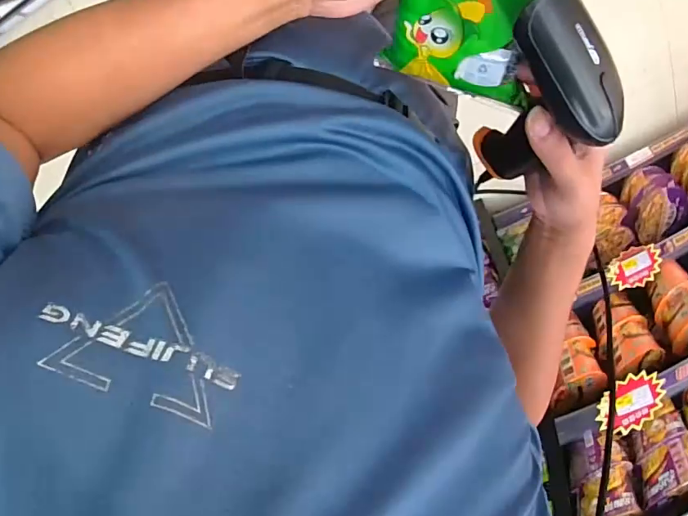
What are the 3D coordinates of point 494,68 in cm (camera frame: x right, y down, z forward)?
(11.1, -12.1, 32.1)

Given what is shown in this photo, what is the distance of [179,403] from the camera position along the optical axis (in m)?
0.155

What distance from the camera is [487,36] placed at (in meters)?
0.298

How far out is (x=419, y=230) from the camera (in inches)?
11.15

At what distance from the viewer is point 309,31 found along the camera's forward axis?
345 millimetres

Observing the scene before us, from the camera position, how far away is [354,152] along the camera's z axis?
0.280 meters

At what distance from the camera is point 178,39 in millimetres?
261

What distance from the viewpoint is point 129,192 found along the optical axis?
0.213m

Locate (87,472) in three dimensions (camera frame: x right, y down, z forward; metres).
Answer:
(-0.071, 0.071, 0.132)

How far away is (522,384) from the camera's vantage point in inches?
16.18

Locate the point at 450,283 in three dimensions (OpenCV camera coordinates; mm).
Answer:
(63, 16, 292)

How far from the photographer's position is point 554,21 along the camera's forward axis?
0.253 meters
